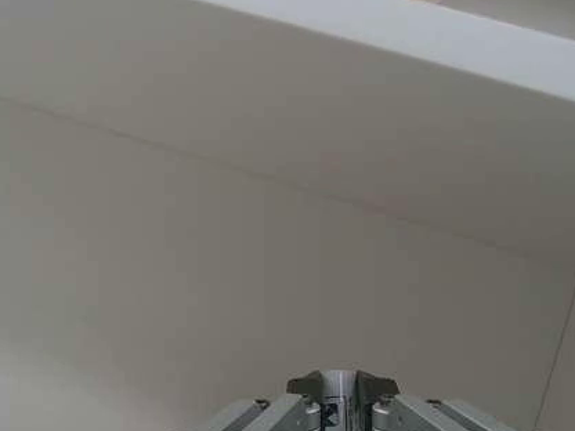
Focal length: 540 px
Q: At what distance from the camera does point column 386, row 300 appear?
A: 37.6 centimeters
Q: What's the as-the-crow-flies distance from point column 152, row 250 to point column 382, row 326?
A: 17.8 centimeters
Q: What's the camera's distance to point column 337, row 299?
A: 38.1 centimeters
